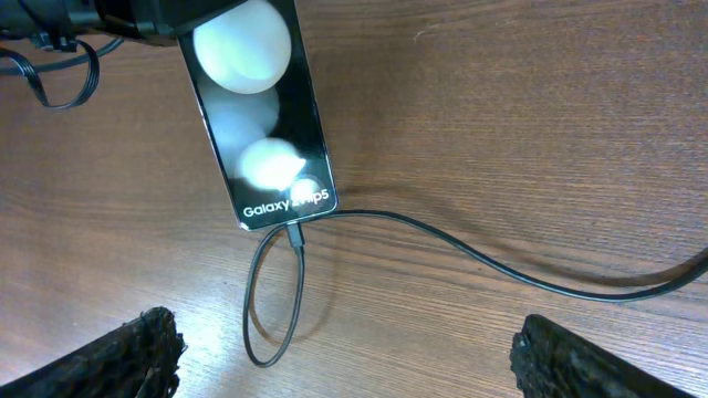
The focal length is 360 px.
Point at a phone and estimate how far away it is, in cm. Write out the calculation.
Location: (263, 128)
Edges: (208, 133), (316, 101)
Size in the image = √((316 − 208)² + (133 − 101)²) = 113 px
True size ≈ 6.7 cm
Distance = focal length × true size ÷ size in the image = 360 × 6.7 ÷ 113 = 21.3 cm
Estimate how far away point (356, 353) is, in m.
0.28
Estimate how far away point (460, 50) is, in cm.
23.7
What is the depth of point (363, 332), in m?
0.27
